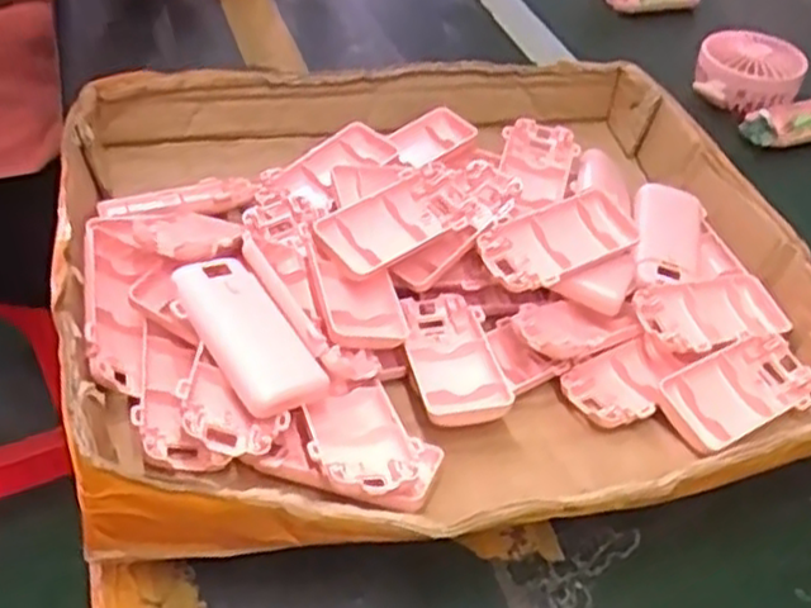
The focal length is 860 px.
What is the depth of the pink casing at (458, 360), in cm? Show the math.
Opposite edges: (429, 299), (478, 424)
Physical size ≈ 7.3 cm
Size in pixels = √((478 - 429)² + (424 - 299)²) = 134 px
Distance from the camera = focal length × physical size / size in pixels = 860 × 7.3 / 134 = 46.9 cm
